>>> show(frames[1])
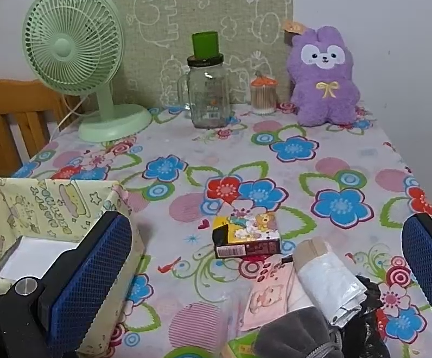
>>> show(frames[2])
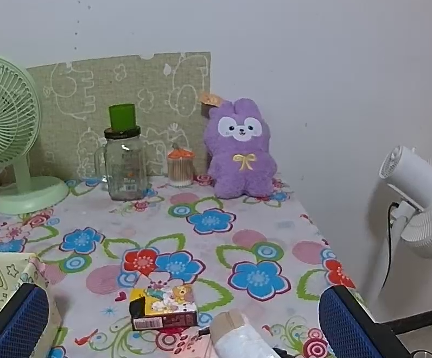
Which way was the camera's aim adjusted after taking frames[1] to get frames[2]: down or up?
up
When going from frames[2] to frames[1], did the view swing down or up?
down
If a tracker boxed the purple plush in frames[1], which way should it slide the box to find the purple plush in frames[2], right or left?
left
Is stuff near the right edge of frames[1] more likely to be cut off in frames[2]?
no
